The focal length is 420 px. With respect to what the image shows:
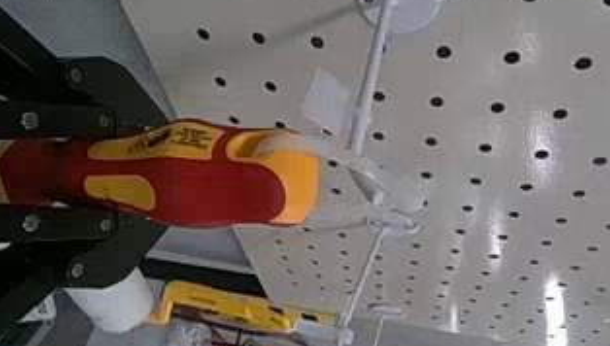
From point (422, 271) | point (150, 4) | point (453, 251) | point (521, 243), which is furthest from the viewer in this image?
point (422, 271)

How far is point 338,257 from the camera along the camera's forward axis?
1.194 ft

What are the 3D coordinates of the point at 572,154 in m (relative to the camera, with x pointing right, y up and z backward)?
(0.138, 0.010, -0.205)

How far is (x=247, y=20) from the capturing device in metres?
0.20

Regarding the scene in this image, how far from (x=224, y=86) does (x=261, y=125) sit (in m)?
0.03

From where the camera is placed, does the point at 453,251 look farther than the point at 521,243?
Yes

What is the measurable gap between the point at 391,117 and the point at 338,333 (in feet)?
0.45

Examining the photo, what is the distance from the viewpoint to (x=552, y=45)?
0.538ft

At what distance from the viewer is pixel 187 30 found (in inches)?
8.40

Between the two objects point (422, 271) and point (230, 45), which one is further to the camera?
point (422, 271)

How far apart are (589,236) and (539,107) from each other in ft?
0.39

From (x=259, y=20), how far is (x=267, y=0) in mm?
11

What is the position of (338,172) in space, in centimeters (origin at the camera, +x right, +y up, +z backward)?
(2.2, 0.1, -26.9)

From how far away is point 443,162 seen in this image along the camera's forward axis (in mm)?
236

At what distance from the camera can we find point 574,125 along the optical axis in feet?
0.63

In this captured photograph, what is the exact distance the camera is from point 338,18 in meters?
0.18

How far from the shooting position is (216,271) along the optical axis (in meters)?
0.53

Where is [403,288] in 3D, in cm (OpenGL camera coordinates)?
(9.1, -10.7, -38.2)

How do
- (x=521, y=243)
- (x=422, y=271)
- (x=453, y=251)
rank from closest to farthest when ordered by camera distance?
(x=521, y=243) < (x=453, y=251) < (x=422, y=271)

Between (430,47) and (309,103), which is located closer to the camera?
(309,103)

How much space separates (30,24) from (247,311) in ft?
0.75

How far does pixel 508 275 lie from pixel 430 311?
4.60 inches

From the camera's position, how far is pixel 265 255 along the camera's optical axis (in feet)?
1.31
